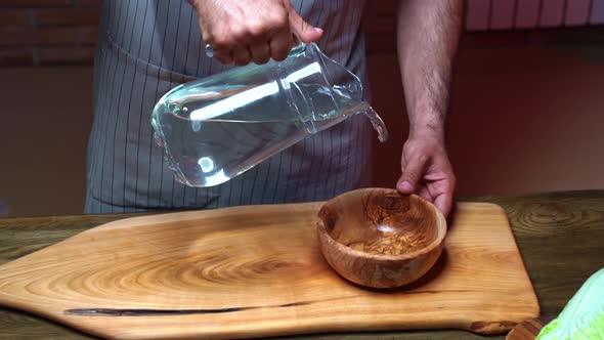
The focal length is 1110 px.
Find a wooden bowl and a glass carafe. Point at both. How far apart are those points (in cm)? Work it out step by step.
Wooden bowl: pixel (381, 237), depth ≈ 132.8 cm
Glass carafe: pixel (254, 114), depth ≈ 122.5 cm
Difference in the image plane ≈ 20.4 cm
Depth difference = 132.8 − 122.5 = 10.3 cm
Total distance = √(difference in the image plane² + depth difference²) = √(20.4² + 10.3²) = 22.9 cm
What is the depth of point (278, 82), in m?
1.23
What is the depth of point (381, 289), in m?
1.23
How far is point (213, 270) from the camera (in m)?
1.26
